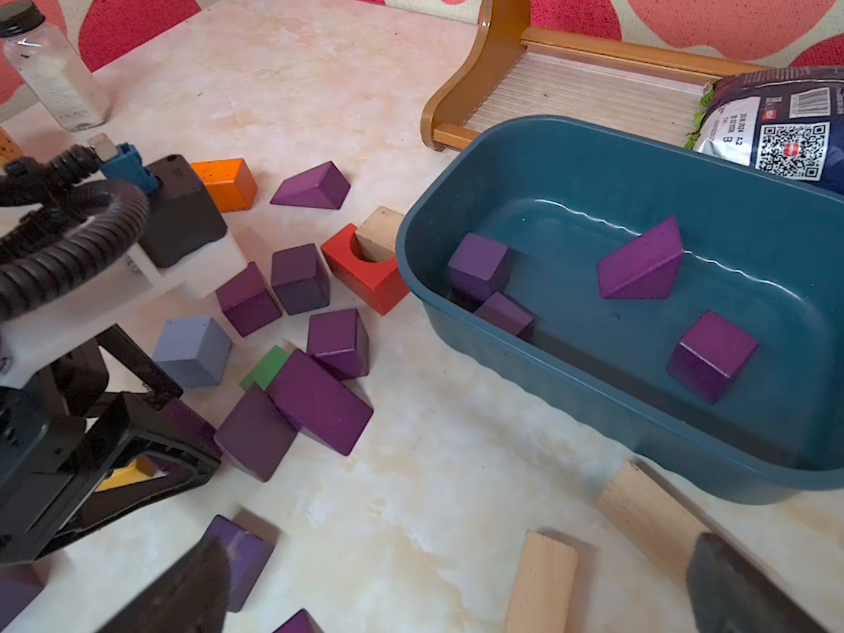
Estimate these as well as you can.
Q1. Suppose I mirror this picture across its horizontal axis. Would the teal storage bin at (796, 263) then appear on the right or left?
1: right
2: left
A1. 1

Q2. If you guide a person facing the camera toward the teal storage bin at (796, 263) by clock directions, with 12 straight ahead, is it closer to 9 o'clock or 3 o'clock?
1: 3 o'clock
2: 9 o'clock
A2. 2

